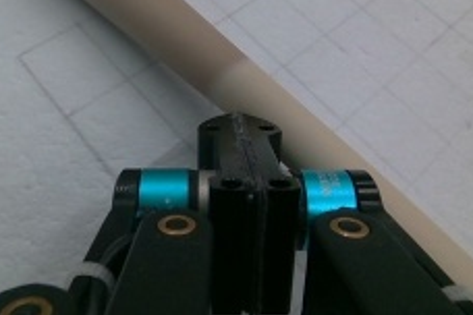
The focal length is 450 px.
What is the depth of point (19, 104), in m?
0.12
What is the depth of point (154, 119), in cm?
11.9
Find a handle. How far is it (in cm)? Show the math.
Location: (148, 9)
Edges: (216, 104), (252, 61)
Span in pixels = sqrt((252 - 216)^2 + (104 - 61)^2) = 56 px
Physical span ≈ 1.3 cm
Depth = focal length * physical span / span in pixels = 450 * 1.3 / 56 = 10.4 cm
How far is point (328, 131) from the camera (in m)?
0.10
